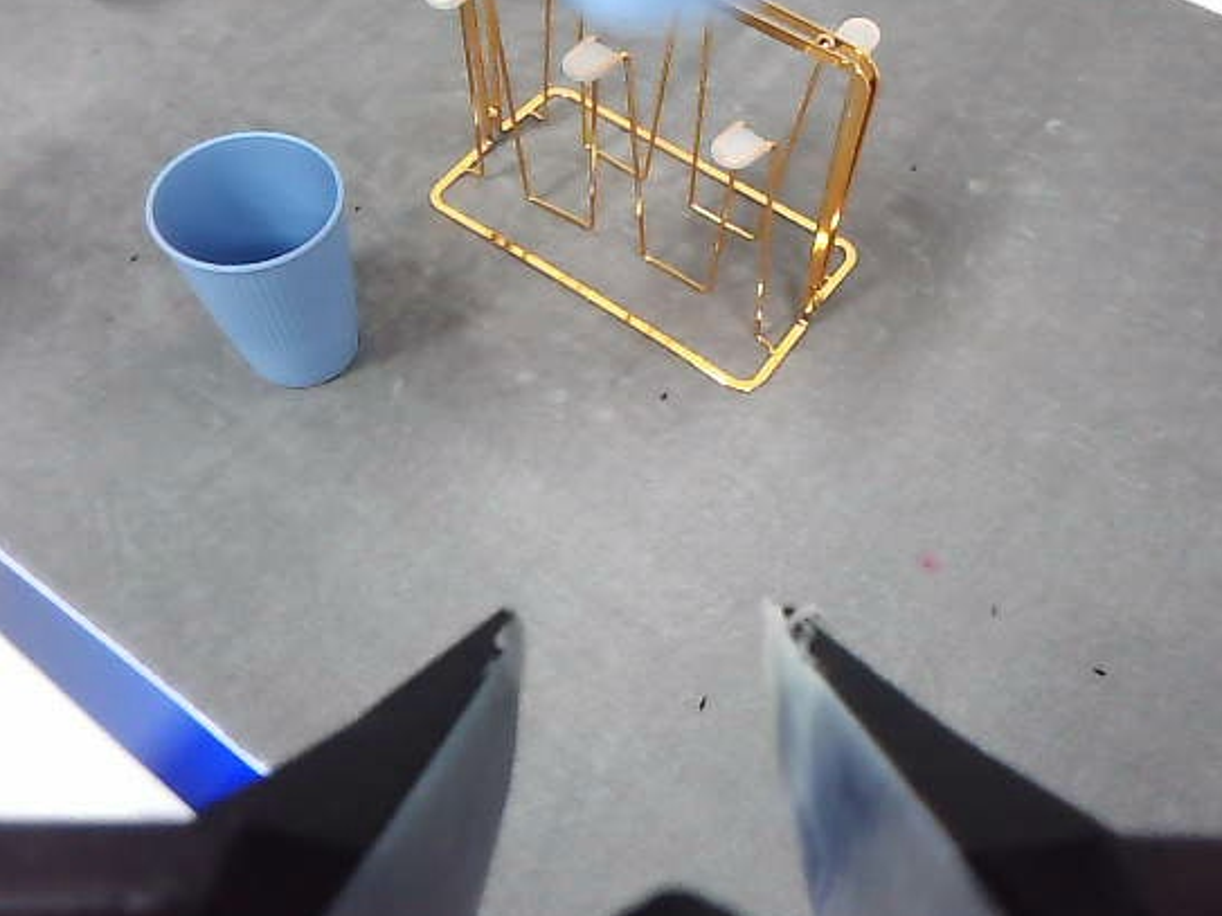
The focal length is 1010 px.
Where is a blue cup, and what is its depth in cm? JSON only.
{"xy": [248, 205], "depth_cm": 49.2}
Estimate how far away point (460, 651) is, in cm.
11.4
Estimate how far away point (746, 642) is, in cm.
46.8
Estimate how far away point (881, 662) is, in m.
0.468
